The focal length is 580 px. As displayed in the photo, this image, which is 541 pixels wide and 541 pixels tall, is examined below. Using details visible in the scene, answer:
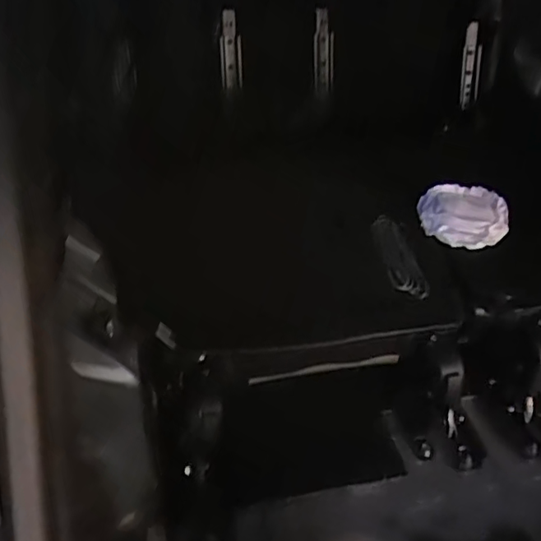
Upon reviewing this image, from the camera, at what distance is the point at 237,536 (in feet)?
2.64

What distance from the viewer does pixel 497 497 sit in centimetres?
86.4

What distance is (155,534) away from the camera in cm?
73.6

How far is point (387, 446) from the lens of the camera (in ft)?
3.01

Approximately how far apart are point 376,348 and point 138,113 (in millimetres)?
1237

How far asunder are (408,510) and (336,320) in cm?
38.2

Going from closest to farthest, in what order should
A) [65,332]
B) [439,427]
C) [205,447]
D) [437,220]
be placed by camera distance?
[65,332] → [205,447] → [439,427] → [437,220]

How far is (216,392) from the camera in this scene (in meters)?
0.84

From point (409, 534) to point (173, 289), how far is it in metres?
1.54

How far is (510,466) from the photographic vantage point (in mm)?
911

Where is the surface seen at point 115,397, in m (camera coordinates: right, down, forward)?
(-0.214, 0.175, 0.800)

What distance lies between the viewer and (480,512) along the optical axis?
85.0cm

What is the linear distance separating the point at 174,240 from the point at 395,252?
1.22 metres

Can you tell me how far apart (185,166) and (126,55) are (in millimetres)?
390

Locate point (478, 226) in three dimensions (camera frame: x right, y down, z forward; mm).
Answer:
(372, -79, 1034)

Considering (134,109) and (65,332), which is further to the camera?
(134,109)

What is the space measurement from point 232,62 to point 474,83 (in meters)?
0.84

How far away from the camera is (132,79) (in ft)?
5.58

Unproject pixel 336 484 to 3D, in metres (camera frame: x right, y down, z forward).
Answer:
(0.099, 0.319, 0.863)

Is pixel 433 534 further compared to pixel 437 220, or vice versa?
pixel 437 220

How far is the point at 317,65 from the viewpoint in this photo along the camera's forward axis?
1.78 meters

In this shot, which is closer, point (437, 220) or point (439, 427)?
point (439, 427)

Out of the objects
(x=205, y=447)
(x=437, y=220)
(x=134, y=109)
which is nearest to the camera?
(x=205, y=447)
